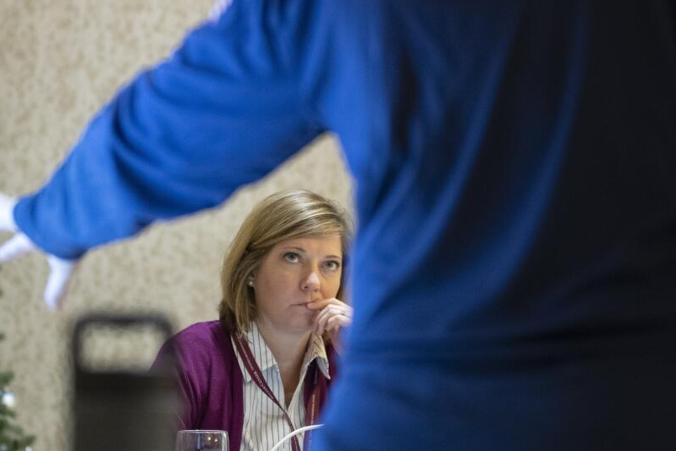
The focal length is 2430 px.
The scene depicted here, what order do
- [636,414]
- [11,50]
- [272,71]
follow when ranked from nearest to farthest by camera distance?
[636,414], [272,71], [11,50]

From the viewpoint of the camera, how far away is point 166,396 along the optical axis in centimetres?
123

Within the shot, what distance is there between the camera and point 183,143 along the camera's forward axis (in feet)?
6.91

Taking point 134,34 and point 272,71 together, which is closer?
point 272,71

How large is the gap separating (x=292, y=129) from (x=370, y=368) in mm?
484

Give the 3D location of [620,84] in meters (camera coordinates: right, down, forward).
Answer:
(0.18, -0.09, 1.53)

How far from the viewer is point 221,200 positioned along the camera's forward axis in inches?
86.2

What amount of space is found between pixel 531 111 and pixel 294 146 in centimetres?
60

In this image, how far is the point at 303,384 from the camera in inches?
227

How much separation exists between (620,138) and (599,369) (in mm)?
148

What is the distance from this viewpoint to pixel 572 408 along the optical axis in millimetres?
1484

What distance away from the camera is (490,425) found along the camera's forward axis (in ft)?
4.98

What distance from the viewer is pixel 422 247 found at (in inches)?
63.2

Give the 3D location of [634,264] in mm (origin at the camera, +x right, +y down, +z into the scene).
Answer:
(182, 24, 1502)

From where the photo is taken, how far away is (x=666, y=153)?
1530mm

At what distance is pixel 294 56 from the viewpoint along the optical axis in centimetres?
191

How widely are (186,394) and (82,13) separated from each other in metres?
3.70

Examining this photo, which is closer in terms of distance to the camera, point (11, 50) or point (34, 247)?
point (34, 247)

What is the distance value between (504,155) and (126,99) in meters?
0.64

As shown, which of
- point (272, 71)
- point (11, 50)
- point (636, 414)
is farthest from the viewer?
point (11, 50)

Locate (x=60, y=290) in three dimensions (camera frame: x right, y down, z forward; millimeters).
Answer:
(-255, 60, 2239)

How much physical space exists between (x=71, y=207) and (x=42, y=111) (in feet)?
21.3
